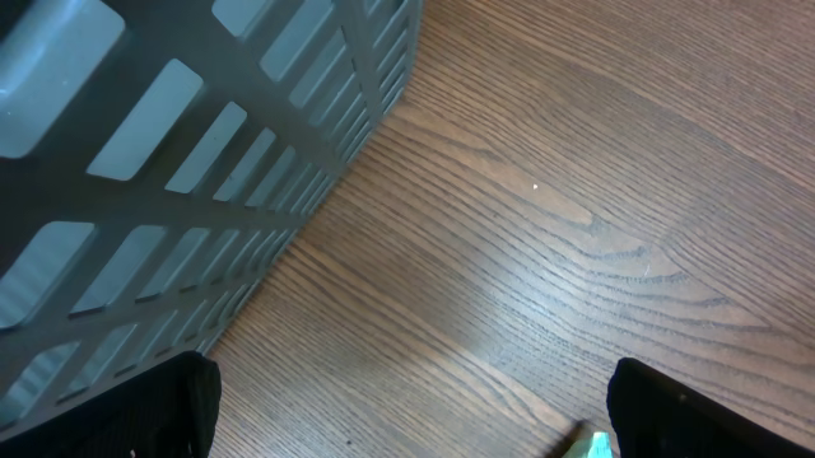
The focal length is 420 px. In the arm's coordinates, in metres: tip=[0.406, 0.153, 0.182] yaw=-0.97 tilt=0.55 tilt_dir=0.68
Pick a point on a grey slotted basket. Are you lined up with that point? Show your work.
Grey slotted basket: at (194, 108)
Going straight down, the gripper lands at: (420, 303)
Offset right in the picture ≈ -0.052 m
Offset up in the picture ≈ 0.064 m
Picture right, in the arm's axes = (cos(yaw), sin(yaw)) = (cos(-0.97), sin(-0.97)) = (0.565, -0.825)
Picture up, in the arm's axes = (-sin(yaw), cos(yaw)) = (0.825, 0.565)
Move = offset right * picture right + offset up * picture up = -0.052 * (0.565, -0.825) + 0.064 * (0.825, 0.565) = (0.023, 0.079) m
Target = tip + move = (0.406, 0.153) + (0.023, 0.079) = (0.429, 0.232) m
Distance to move = sqrt(0.023^2 + 0.079^2) = 0.082 m
Lined up (within 0.02 m)? 0.082 >= 0.02, so no
